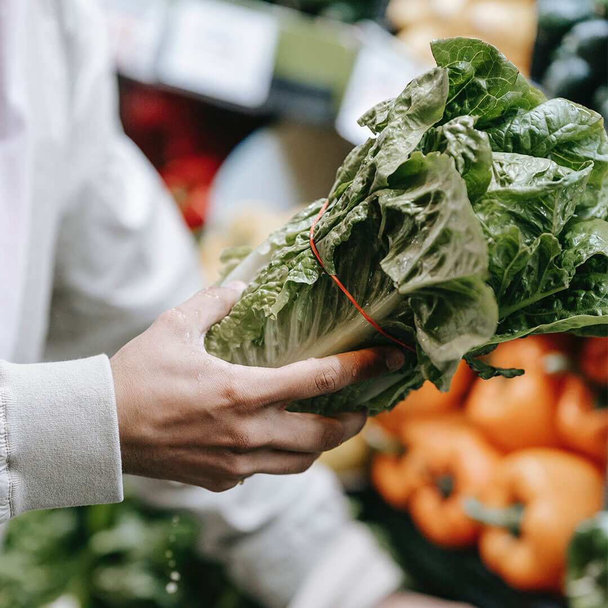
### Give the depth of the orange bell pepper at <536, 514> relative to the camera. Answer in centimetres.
64.5

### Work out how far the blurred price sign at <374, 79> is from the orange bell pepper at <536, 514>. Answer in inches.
14.8

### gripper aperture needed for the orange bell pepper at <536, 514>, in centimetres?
6.8

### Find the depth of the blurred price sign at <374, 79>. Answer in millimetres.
776

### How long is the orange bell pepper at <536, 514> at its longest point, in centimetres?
10.0

